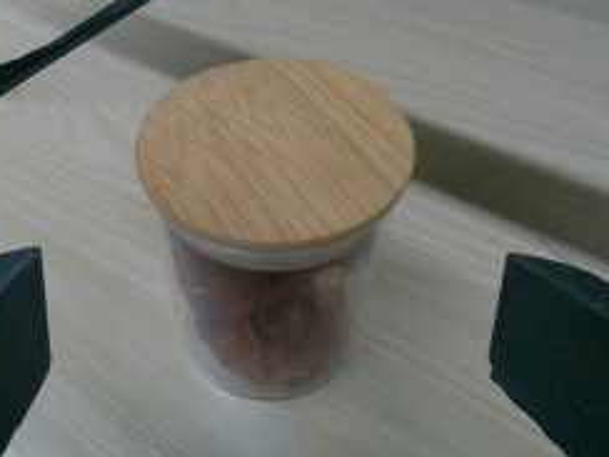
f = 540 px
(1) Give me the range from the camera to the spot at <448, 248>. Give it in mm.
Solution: The range from the camera to the spot at <448, 248> is 228 millimeters.
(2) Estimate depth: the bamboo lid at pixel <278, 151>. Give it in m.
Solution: Looking through the camera, the bamboo lid at pixel <278, 151> is about 0.130 meters away.
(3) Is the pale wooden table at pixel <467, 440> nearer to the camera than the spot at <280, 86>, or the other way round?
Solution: Of the spot at <280, 86> and the pale wooden table at pixel <467, 440>, nearest the camera position is the spot at <280, 86>.
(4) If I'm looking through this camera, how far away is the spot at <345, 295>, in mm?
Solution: The camera is separated from the spot at <345, 295> by 150 millimeters.
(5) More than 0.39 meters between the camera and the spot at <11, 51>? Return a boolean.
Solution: False
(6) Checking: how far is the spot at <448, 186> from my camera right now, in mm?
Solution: The spot at <448, 186> lies at roughly 251 millimeters from the camera.
